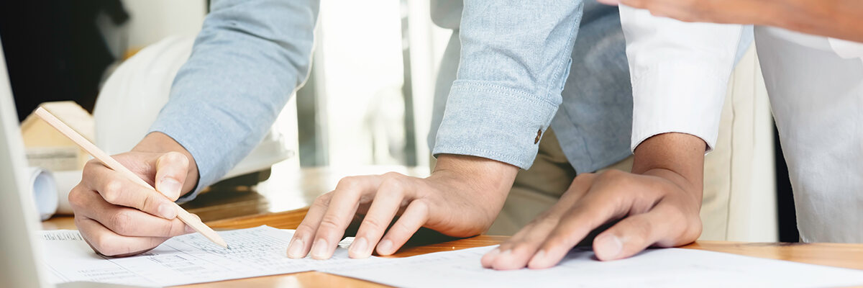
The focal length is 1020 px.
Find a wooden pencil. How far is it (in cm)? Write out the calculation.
Position in the image: (125, 173)
Edge pixels: (37, 109), (227, 245)
Span in the image = sqrt((227 - 37)^2 + (245 - 109)^2) = 234 px
Physical span: about 16.5 cm
Depth = focal length * physical span / span in the image = 1020 * 16.5 / 234 = 71.9 cm
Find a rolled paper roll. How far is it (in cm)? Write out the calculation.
Position in the image: (44, 192)
Edge pixels: (38, 167), (49, 217)
Span in the image = sqrt((49 - 38)^2 + (217 - 167)^2) = 51 px
Physical span: about 5.3 cm
Depth = focal length * physical span / span in the image = 1020 * 5.3 / 51 = 106.0 cm
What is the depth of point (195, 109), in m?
1.003
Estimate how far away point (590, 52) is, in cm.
108.1
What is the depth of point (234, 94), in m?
1.046
